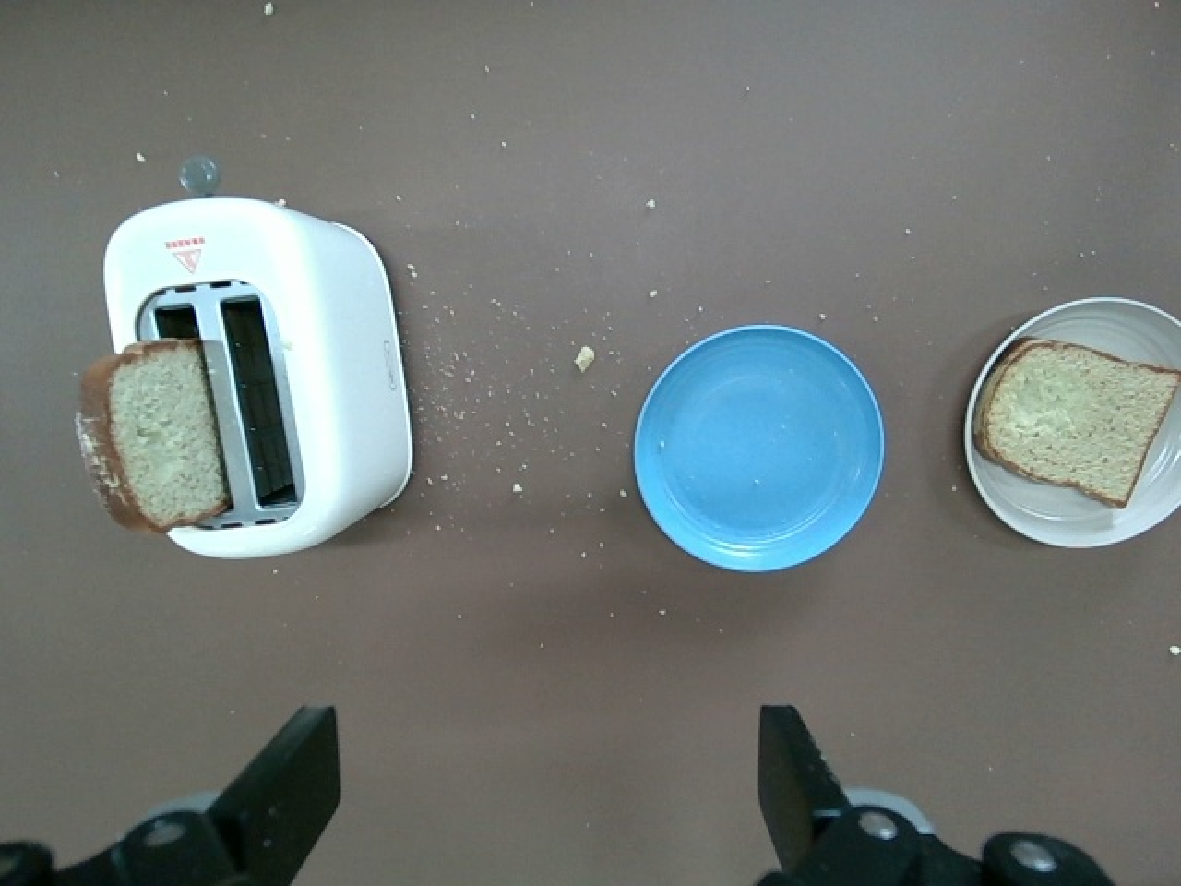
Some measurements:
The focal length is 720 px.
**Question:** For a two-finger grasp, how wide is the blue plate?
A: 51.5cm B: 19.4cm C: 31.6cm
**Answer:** B

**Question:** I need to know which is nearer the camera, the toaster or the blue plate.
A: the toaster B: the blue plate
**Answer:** A

